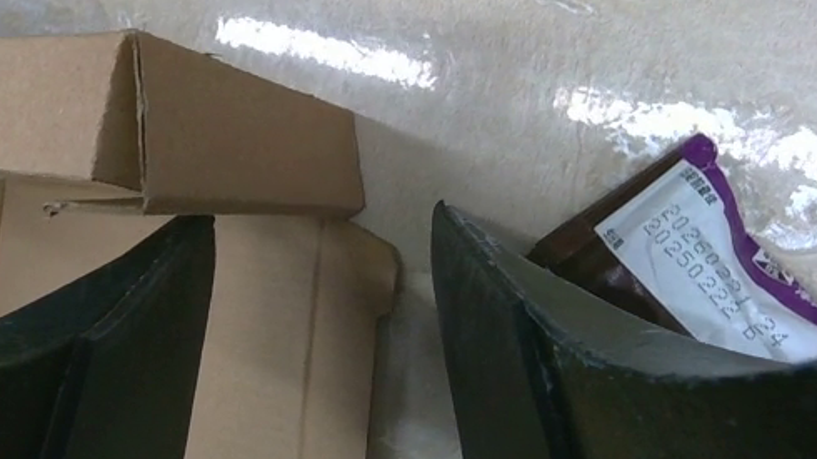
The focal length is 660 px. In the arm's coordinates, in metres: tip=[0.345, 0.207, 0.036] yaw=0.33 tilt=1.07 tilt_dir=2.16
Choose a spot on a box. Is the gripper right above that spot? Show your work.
Box: at (109, 134)
Where the gripper would land: (318, 219)
Offset right in the picture: about -0.004 m
Offset up in the picture: about 0.011 m
Picture right, in the arm's axes = (cos(yaw), sin(yaw)) = (cos(0.33), sin(0.33)) = (0.946, 0.324)
Picture up, in the arm's axes = (-sin(yaw), cos(yaw)) = (-0.324, 0.946)
Move = offset right * picture right + offset up * picture up = -0.004 * (0.946, 0.324) + 0.011 * (-0.324, 0.946) = (-0.007, 0.009) m
New position = tip + move = (0.345, 0.207) + (-0.007, 0.009) = (0.338, 0.216) m
Distance to move = sqrt((-0.007)^2 + 0.009^2) = 0.011 m
Lined up (within 0.02 m)? 0.011 < 0.02, so yes
